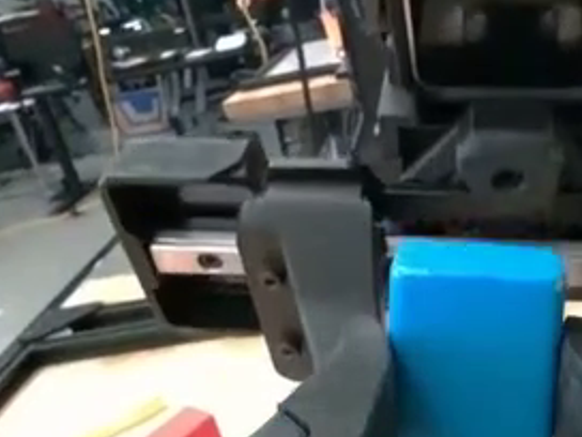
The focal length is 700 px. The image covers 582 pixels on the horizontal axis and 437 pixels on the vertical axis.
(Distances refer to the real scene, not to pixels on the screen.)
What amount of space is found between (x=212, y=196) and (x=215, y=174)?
11mm

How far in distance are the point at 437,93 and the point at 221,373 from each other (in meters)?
0.473

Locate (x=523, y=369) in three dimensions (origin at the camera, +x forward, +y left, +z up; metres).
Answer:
(0.092, -0.032, -0.021)

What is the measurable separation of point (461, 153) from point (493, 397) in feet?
0.232

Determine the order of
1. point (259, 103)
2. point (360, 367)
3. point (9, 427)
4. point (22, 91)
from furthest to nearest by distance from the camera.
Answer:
point (22, 91), point (259, 103), point (9, 427), point (360, 367)

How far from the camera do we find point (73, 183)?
4.647 metres

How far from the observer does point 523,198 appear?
0.151 meters

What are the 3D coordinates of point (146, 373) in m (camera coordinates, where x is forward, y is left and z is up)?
(0.631, 0.123, -0.136)

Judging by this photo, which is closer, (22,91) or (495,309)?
(495,309)

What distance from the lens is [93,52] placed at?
4291mm

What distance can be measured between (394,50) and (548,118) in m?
0.038

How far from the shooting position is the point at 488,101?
0.509ft

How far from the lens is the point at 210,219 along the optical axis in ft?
0.578

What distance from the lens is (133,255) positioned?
0.177 meters

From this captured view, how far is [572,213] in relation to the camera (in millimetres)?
152

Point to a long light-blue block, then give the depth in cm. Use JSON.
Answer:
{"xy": [473, 337], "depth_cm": 9.3}

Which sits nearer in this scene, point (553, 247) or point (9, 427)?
point (553, 247)

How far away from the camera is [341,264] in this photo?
0.466 feet
